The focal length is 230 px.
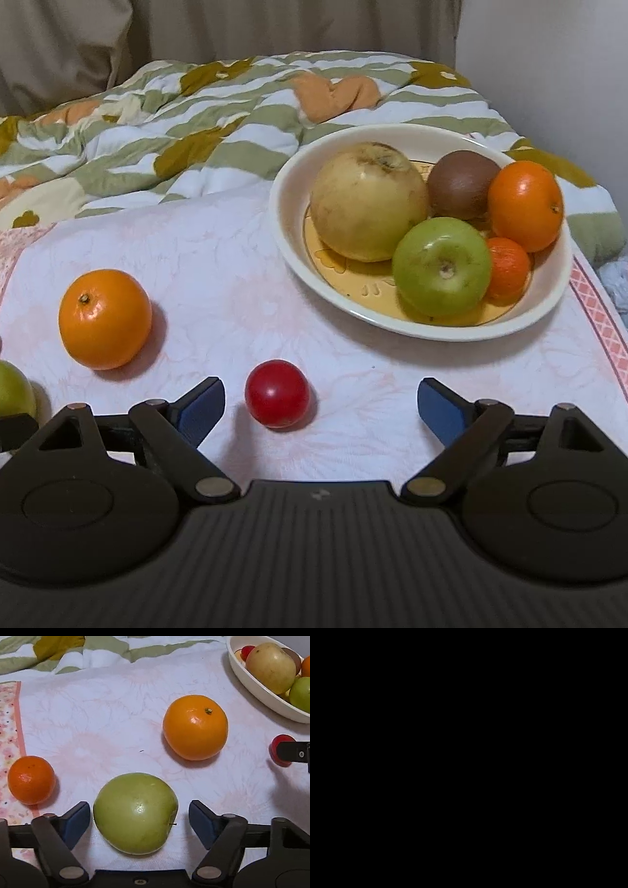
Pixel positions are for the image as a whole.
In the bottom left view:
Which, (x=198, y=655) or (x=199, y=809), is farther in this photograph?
(x=198, y=655)

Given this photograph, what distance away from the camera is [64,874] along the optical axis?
60mm

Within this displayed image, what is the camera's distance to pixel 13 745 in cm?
18.5

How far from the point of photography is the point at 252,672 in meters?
0.269

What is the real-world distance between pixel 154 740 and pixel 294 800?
0.159m

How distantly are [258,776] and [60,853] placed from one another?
0.199 metres

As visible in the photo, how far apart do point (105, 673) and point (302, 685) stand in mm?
252

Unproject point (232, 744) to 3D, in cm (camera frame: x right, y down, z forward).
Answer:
(8.0, -1.7, 23.1)

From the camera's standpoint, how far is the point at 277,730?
0.848ft

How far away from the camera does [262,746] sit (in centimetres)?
24.0

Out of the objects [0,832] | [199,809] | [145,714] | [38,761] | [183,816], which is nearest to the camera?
[0,832]

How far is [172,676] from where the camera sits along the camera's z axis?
270mm

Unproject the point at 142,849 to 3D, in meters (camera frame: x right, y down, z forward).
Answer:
(-0.007, 0.052, 0.133)

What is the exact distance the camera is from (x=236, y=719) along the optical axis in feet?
0.829

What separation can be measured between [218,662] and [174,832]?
0.252m

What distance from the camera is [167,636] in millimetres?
681

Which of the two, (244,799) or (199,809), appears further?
(244,799)

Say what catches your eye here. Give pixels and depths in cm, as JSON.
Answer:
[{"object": "small mandarin", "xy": [31, 779], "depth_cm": 14.6}, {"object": "green apple", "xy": [136, 813], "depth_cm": 12.9}, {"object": "large orange", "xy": [195, 727], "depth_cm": 17.9}]
